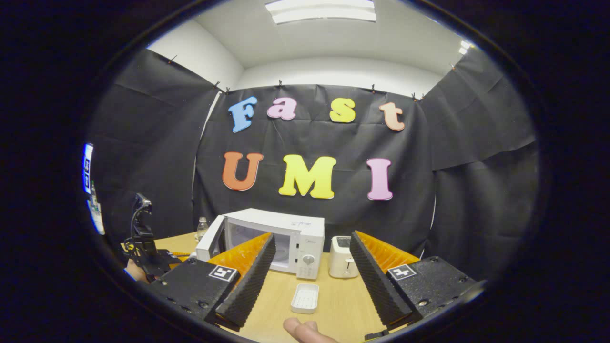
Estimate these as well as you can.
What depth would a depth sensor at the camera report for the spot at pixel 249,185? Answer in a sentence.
Its depth is about 1039 millimeters.

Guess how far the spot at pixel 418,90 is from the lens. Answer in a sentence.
It's 1089 millimeters away.

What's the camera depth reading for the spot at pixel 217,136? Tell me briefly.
Maybe 1113 millimeters.

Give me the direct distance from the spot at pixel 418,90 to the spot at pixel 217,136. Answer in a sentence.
The distance is about 2087 millimeters.

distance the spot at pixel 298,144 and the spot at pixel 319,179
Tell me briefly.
approx 328 millimeters

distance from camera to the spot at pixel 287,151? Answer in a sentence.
The camera is 1085 millimeters from the spot at pixel 287,151.

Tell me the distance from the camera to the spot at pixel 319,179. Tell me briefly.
Around 1035 millimeters.

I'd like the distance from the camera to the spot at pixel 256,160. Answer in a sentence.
It's 1073 millimeters away.

